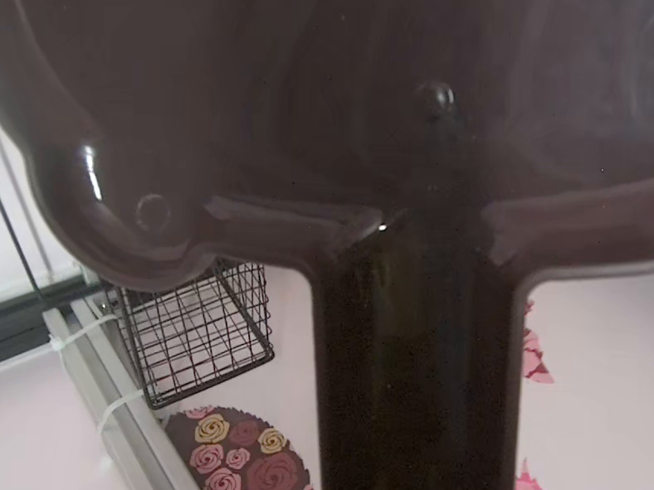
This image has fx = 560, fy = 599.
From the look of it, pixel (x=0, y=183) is 43.0 centimeters from the camera.
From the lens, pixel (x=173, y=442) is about 38.5 centimeters away.
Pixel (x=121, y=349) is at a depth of 42.0 centimeters.
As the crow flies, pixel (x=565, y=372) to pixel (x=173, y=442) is 29.4 centimeters.
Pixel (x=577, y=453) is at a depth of 36.0 centimeters.
